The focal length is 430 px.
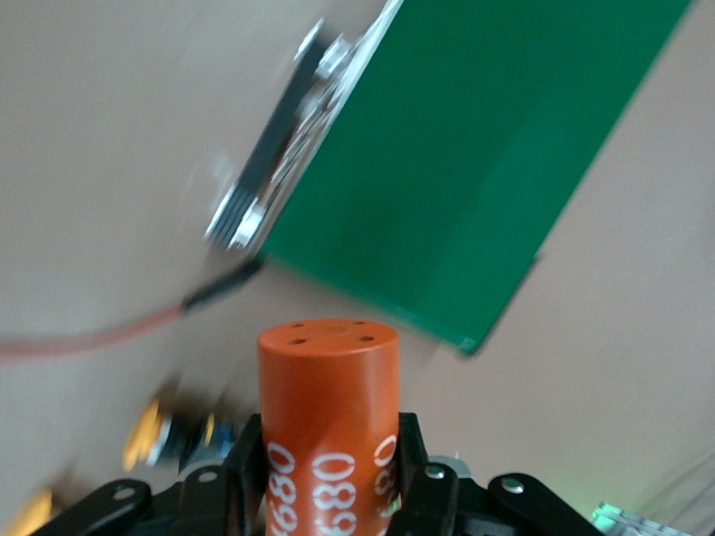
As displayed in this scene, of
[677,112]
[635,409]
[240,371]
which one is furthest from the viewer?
[635,409]

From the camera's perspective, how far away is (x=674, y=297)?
0.410 metres

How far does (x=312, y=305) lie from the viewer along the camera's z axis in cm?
31.0

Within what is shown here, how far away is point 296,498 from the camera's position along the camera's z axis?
0.119m

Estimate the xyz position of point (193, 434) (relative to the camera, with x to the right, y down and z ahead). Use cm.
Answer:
(-11.4, 11.1, 29.5)

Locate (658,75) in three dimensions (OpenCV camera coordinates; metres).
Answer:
(0.234, -0.155, 0.338)

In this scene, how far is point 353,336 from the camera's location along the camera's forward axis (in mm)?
130

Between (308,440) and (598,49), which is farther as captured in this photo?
(598,49)

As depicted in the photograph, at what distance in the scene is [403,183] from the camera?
0.755 feet

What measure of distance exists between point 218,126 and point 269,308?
0.403 feet

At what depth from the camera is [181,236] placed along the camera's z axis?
27.3 cm

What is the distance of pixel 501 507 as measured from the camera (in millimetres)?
102

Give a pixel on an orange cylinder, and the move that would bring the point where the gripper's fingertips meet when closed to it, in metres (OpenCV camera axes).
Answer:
[329, 414], offset (0.002, -0.025, -0.051)

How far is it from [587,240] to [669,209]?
88 millimetres

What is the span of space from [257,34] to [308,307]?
176mm

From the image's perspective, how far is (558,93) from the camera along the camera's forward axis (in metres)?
0.237

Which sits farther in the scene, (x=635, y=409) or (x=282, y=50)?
(x=635, y=409)

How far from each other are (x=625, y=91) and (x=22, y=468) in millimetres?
445
